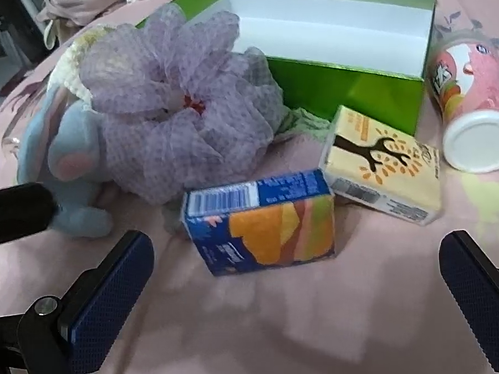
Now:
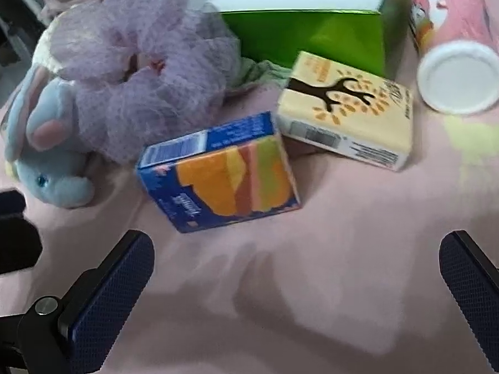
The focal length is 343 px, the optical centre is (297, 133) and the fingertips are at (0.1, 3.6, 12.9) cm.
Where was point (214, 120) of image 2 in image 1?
[257, 169]
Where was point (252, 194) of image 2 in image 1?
[297, 246]
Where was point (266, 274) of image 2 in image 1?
[298, 313]
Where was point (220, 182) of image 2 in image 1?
[271, 234]
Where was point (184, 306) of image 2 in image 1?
[218, 342]
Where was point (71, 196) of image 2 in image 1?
[89, 228]
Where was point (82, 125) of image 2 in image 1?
[111, 159]
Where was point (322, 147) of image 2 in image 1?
[360, 201]
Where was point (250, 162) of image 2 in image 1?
[304, 218]
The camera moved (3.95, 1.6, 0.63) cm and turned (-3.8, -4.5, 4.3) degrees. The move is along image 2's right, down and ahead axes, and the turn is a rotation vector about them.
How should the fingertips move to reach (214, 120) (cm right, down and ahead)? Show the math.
Match in image 1: (257, 169)
Lens distortion: small
Corrected for the turn = (257, 169) rotated by (3.8, 4.5, -4.3) degrees = (286, 148)
Shift in x = 286 - 214 = 72 px
Pixels from centre = 286 - 297 = -11 px
Depth = (focal length * move right - pixels from centre * move ahead) / shift = (343 * 3.95 - (-11) * 0.63) / 72 = (1354.85 - (-6.93)) / 72 = 1361.78 / 72 = 18.9 cm
Right of the camera ~ -4.7 cm
Down from the camera ~ -0.8 cm
Offset = (right, down, depth) - fingertips = (-4.7, -0.8, 18.9) - (0.1, 3.6, 12.9) = (-4.8, -4.4, 6.0) cm
Would the fingertips close on that exact spot? no
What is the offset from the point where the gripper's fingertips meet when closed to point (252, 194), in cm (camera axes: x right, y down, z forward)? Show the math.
Match in image 1: (297, 246)
Lens distortion: small
Corrected for the turn = (297, 246) rotated by (3.8, 4.5, -4.3) degrees = (331, 220)
Shift in x = 331 - 252 = 79 px
Pixels from centre = 331 - 297 = 34 px
Depth = (focal length * move right - pixels from centre * move ahead) / shift = (343 * 3.95 - 34 * 0.63) / 79 = (1354.85 - 21.42) / 79 = 1333.43 / 79 = 16.9 cm
Right of the camera = (x - centre x) * depth / focal length = (252 - 297) * 16.9 / 343 = -2.2 cm
Down from the camera = (y - centre y) * depth / focal length = (194 - 133) * 16.9 / 343 = 3.0 cm
Offset = (right, down, depth) - fingertips = (-2.2, 3.0, 16.9) - (0.1, 3.6, 12.9) = (-2.3, -0.6, 4.0) cm
Would the fingertips close on that exact spot? no
